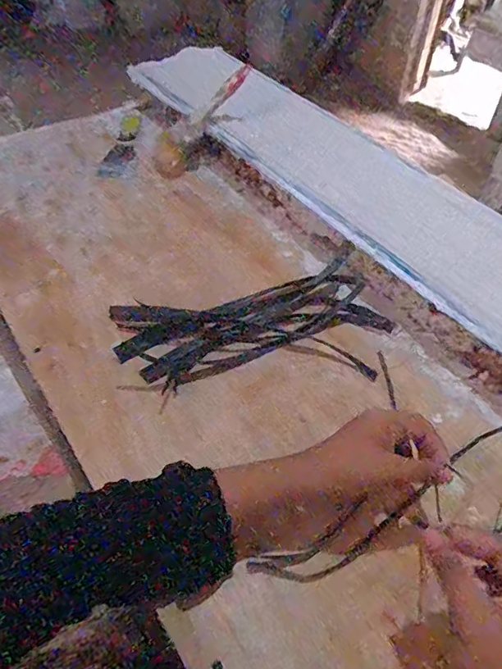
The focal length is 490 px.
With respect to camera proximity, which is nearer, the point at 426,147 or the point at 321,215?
the point at 321,215

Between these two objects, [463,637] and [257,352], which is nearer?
[463,637]

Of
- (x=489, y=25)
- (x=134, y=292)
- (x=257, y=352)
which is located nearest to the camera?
(x=257, y=352)

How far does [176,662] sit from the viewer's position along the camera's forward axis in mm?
360

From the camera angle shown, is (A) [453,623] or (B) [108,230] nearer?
(A) [453,623]

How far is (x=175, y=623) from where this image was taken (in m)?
0.371

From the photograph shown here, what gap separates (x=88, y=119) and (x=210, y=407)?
0.653 meters

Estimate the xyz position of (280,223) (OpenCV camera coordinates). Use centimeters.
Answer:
(4.2, -15.9, 69.5)

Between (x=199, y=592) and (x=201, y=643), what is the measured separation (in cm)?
3.4

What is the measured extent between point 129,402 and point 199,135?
47.6 centimetres

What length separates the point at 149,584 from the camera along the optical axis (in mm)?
378

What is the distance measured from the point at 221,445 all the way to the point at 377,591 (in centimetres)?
18.3

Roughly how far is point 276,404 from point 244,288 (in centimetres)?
18.9

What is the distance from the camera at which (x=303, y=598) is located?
1.285ft

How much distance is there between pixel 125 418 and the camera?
1.613ft

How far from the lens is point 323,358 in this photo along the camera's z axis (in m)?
0.544

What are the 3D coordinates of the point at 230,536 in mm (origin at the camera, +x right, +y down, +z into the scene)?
(-17, 169, 406)

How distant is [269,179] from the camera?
718 millimetres

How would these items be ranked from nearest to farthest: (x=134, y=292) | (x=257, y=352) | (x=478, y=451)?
1. (x=478, y=451)
2. (x=257, y=352)
3. (x=134, y=292)

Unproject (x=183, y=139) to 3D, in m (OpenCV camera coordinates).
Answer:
(-0.109, -0.314, 0.783)

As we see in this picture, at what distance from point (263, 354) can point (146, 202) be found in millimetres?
346

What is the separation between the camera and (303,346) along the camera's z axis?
1.818ft

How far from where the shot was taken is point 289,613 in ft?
1.266
